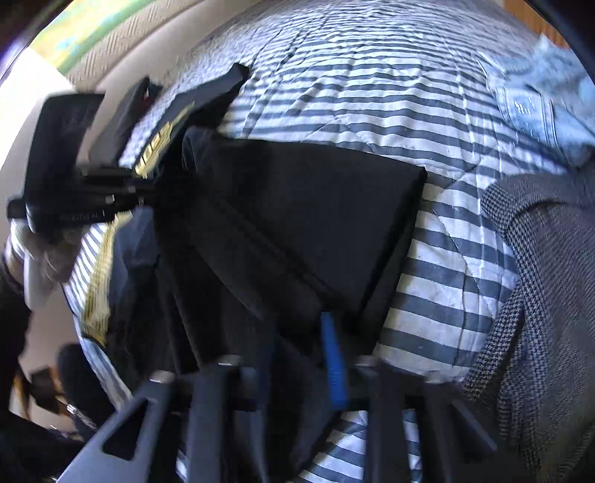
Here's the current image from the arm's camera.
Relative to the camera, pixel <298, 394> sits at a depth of 4.8 inches.
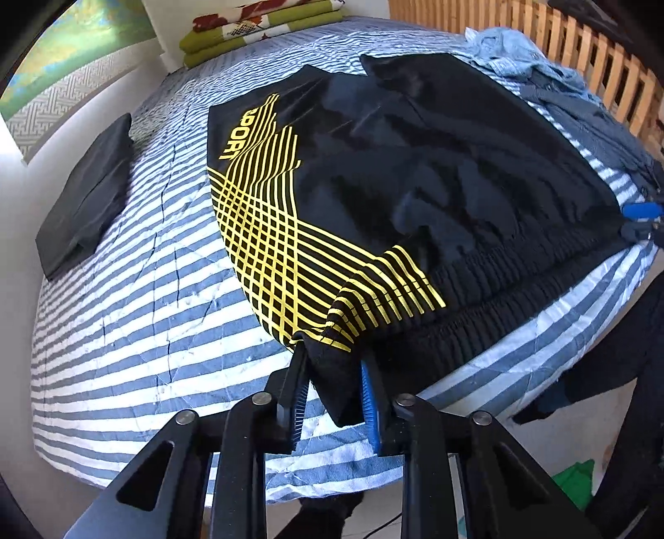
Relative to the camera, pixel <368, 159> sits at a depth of 8.2 inches.
